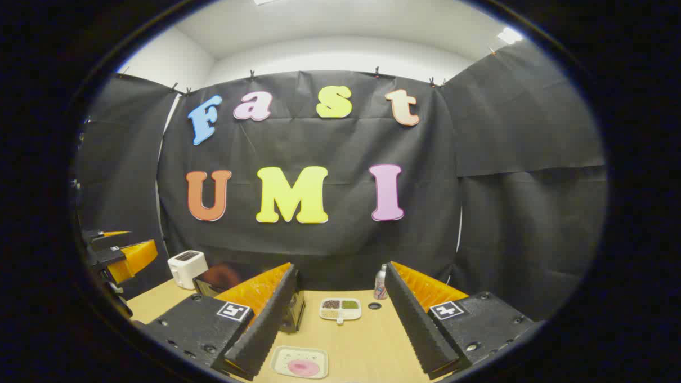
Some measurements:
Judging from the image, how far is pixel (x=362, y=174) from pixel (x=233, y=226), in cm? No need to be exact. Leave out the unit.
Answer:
71
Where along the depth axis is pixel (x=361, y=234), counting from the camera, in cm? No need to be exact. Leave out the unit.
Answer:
83
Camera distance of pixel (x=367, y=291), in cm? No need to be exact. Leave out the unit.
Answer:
71
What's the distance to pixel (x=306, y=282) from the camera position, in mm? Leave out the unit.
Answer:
796
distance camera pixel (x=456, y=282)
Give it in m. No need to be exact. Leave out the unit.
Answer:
0.73
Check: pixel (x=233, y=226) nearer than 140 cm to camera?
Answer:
Yep
